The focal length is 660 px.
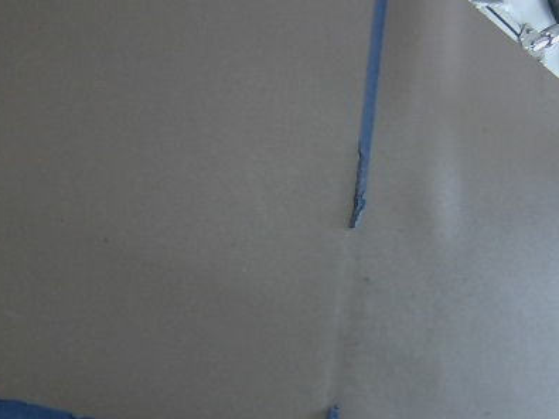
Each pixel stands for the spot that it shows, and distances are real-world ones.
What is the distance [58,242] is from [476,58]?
1.251 ft

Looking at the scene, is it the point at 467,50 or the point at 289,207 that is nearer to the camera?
the point at 289,207

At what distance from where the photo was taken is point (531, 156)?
54.4 cm

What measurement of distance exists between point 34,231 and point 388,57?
282mm

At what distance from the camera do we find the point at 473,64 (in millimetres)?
529

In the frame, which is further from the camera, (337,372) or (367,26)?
(367,26)

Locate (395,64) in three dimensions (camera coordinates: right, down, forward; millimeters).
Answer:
(81, -101, 466)

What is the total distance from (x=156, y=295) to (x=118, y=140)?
0.246 ft

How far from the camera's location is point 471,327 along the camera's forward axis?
433mm

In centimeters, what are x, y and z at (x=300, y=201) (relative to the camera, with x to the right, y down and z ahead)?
(1.2, -0.4, 37.3)

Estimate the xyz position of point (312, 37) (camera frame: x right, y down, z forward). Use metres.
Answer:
(0.021, -0.107, 0.421)

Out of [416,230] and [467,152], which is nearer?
[416,230]

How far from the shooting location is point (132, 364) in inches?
11.19

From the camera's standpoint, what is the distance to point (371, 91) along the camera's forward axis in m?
0.441

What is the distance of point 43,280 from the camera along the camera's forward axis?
0.896ft

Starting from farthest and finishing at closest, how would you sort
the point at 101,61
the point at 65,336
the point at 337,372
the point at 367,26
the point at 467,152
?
the point at 467,152 > the point at 367,26 > the point at 337,372 > the point at 101,61 > the point at 65,336

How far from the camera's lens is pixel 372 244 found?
39.9 cm

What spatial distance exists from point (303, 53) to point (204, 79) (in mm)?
82

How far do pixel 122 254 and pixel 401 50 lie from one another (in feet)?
0.893

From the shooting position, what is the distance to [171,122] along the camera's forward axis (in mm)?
337

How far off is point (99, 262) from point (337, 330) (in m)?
0.139

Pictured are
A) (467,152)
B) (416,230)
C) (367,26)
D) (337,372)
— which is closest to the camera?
(337,372)

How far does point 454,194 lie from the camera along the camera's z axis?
1.525ft
